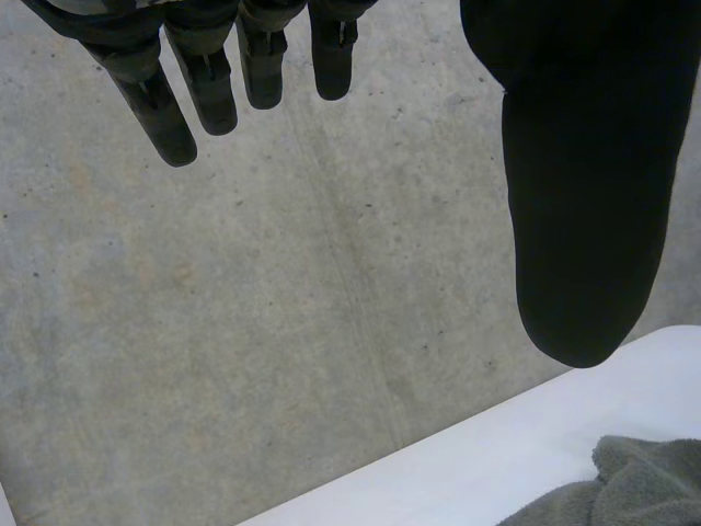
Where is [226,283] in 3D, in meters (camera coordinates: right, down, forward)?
(-0.201, 0.027, 0.690)

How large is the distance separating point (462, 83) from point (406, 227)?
29.7 cm

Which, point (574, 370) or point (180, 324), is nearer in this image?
point (180, 324)

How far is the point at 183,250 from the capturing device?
2.213 ft

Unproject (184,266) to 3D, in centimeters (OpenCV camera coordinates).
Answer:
(-26.3, 0.0, 67.5)

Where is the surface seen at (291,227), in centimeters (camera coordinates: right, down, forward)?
(-10.0, -6.6, 71.9)

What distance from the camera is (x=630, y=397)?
707mm

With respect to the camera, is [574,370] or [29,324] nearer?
[29,324]

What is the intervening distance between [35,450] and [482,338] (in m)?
0.74

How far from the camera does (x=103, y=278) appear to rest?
25.38 inches

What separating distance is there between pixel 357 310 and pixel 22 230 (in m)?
0.52

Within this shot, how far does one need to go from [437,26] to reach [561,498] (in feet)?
2.54

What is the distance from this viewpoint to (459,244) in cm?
79.7

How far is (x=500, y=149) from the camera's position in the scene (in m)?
0.82

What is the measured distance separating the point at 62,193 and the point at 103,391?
302mm

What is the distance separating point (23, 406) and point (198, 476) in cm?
27.2

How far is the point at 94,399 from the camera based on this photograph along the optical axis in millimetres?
639

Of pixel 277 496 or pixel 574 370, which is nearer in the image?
pixel 277 496

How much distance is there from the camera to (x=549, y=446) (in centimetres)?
63.4

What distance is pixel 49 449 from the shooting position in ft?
2.04

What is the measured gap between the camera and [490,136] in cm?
81.8
